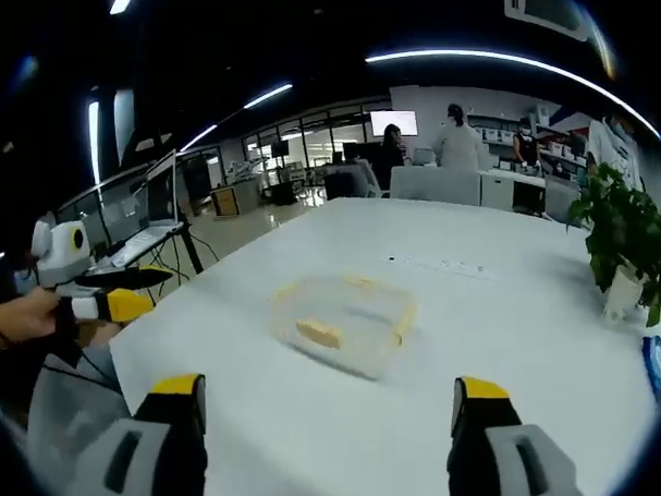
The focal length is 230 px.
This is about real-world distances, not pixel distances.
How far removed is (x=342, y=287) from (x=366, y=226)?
35.1 cm

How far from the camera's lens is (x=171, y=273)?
22.9cm

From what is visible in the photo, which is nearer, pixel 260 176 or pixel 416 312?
pixel 416 312

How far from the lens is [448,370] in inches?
9.11

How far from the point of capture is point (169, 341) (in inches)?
13.27

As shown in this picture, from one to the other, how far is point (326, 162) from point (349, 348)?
5165mm

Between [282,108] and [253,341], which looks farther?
[282,108]

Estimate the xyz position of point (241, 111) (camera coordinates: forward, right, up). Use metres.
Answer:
(4.168, -1.949, 3.082)

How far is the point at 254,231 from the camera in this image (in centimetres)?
324.2

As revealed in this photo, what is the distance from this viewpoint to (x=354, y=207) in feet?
3.24

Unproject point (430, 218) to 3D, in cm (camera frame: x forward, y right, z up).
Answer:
(75.3, 35.3, 10.9)

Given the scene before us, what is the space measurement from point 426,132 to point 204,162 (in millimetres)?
5227

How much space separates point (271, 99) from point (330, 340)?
549.9 cm

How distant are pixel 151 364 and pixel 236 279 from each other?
29.7 centimetres

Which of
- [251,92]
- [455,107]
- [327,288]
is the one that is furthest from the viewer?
[251,92]

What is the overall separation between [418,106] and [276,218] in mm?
3495

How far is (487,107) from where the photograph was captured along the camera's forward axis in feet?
9.61

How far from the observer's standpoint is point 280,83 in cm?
349.2

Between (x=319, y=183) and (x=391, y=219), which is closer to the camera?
(x=391, y=219)

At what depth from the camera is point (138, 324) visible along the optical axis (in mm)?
395

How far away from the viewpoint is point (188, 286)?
53.8 cm

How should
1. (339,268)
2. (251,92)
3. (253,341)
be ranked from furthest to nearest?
(251,92) > (339,268) > (253,341)

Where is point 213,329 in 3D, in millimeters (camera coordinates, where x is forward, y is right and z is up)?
(363, -216, -147)
